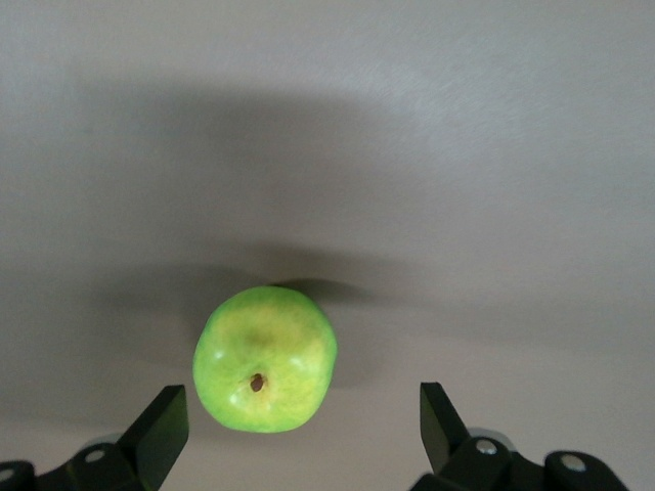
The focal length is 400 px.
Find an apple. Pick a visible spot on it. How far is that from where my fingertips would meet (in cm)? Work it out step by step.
Where the fingertips would meet: pixel (303, 391), depth ≈ 16.4 cm
Apple: pixel (264, 357), depth ≈ 20.2 cm
Forward = object depth - fingertip depth = 20.2 - 16.4 = 3.8 cm
Right of the fingertips ≈ -2.3 cm
Down from the fingertips ≈ -0.3 cm
Total distance = sqrt(forward^2 + right^2 + down^2) = sqrt(3.8^2 + (-2.3)^2 + (-0.3)^2) = 4.5 cm
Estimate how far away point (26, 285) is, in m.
0.264
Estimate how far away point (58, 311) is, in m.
0.270
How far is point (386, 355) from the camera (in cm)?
27.4
